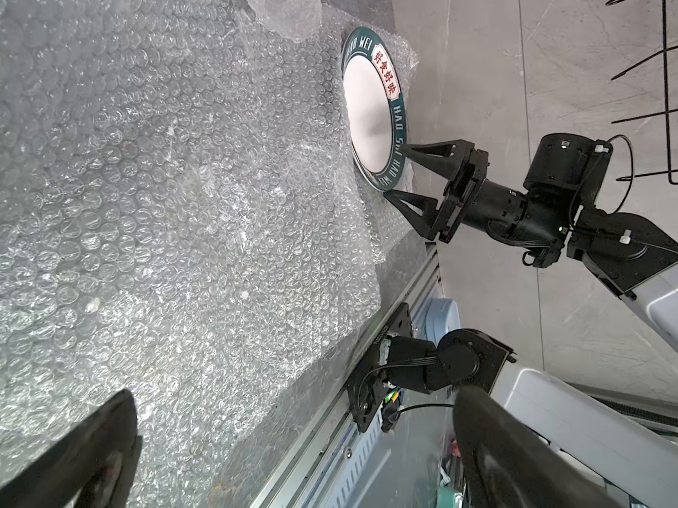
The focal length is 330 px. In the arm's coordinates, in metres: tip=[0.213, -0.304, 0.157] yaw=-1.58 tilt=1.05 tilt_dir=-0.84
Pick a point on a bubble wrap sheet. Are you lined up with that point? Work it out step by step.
Bubble wrap sheet: pixel (101, 225)
Where the gripper would land if lowered vertically: (101, 358)
Offset right in the image ≈ -0.007 m
Offset up in the image ≈ 0.068 m
Image right, in the arm's axes = (cos(yaw), sin(yaw)) = (cos(-1.58), sin(-1.58)) = (-0.009, -1.000)
Image up, in the arm's axes = (-sin(yaw), cos(yaw)) = (1.000, -0.009)
Move = offset right * image right + offset up * image up = -0.007 * (-0.009, -1.000) + 0.068 * (1.000, -0.009) = (0.068, 0.006) m
Target = tip + move = (0.213, -0.304) + (0.068, 0.006) = (0.281, -0.298) m
Distance to move = sqrt(0.068^2 + 0.006^2) = 0.068 m
Lined up (within 0.02 m)? 0.068 >= 0.02, so no
